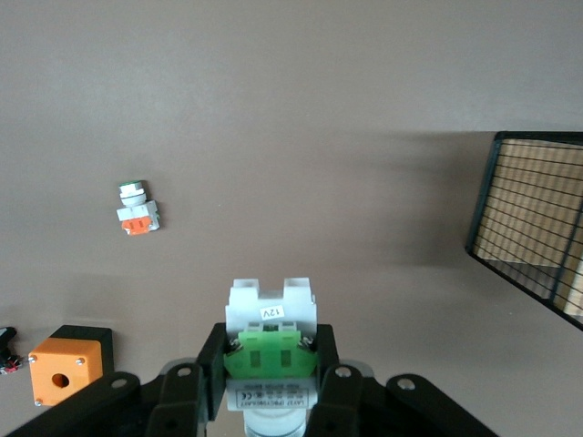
Input: How far are the orange block located at x=138, y=208 and point x=417, y=87 from each other? No need to be exact.
Output: 357mm
Input: How far are point x=491, y=219 and the push-button switch located at x=272, y=332 from each other? No need to be exact.
Output: 389mm
Input: How far are point x=564, y=49 and point x=263, y=59 from each other? No need to be exact.
Output: 344mm
